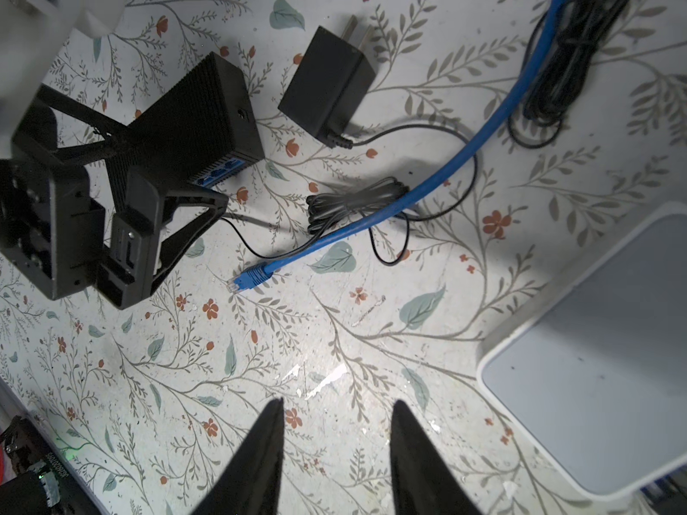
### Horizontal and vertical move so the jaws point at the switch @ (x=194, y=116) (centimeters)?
9.4 centimeters left; 7.6 centimeters up

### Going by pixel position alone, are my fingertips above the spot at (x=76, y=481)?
yes

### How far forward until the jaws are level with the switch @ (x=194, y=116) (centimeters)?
15.4 centimeters

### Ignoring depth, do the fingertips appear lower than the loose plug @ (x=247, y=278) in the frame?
yes

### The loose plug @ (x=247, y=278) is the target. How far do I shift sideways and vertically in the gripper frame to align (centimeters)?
6.2 centimeters left; 2.2 centimeters down

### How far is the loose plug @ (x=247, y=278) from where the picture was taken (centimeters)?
20.7 centimeters

